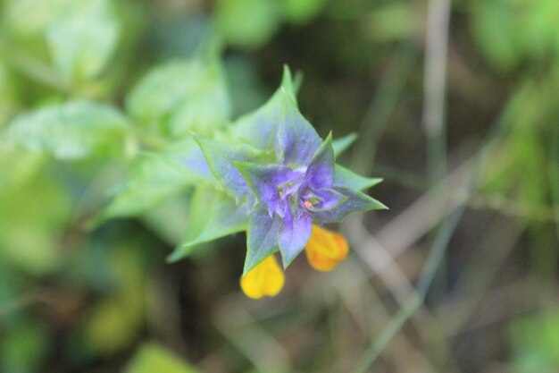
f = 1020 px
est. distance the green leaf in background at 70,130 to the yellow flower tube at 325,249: 2.6 in
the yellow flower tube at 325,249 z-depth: 7.0 in
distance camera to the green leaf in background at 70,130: 8.3 in
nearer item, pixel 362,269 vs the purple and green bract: the purple and green bract
